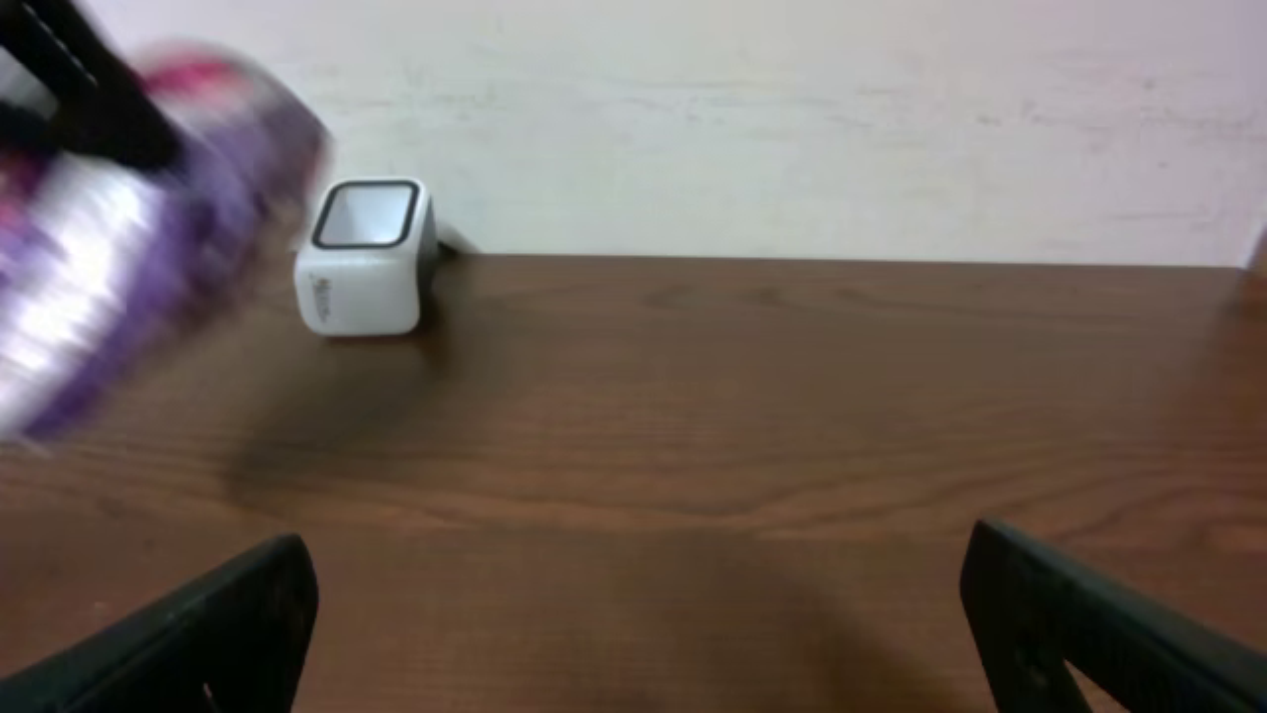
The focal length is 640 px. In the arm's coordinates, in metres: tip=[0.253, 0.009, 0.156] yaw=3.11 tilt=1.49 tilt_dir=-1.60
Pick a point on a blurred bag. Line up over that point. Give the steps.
Blurred bag: pixel (139, 220)
Going straight down, the gripper lands: below the image
Gap right in the image ≈ -0.176 m
Gap up in the image ≈ 0.156 m
Image right, in the arm's axes = (cos(yaw), sin(yaw)) = (cos(3.11), sin(3.11)) = (-1.000, 0.032)
Image up, in the arm's axes = (-sin(yaw), cos(yaw)) = (-0.032, -1.000)
Move = gap right × image right + gap up × image up = -0.176 × (-1.000, 0.032) + 0.156 × (-0.032, -1.000) = (0.171, -0.162) m
New position = tip + move = (0.253, 0.009) + (0.171, -0.162) = (0.424, -0.153) m
Distance to move = √(0.171² + (-0.162)²) = 0.236 m
Lined up before the move (within 0.02 m)? 0.236 ≥ 0.02, so no
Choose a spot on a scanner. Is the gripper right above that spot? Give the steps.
Scanner: pixel (361, 260)
Going straight down, the gripper lands: below the image
Gap right in the image ≈ -0.193 m
Gap up in the image ≈ 0.361 m
Image right, in the arm's axes = (cos(yaw), sin(yaw)) = (cos(3.11), sin(3.11)) = (-1.000, 0.032)
Image up, in the arm's axes = (-sin(yaw), cos(yaw)) = (-0.032, -1.000)
Move = gap right × image right + gap up × image up = -0.193 × (-1.000, 0.032) + 0.361 × (-0.032, -1.000) = (0.181, -0.367) m
New position = tip + move = (0.253, 0.009) + (0.181, -0.367) = (0.434, -0.358) m
Distance to move = √(0.181² + (-0.367)²) = 0.409 m
Lined up (within 0.02 m)? 0.409 ≥ 0.02, so no
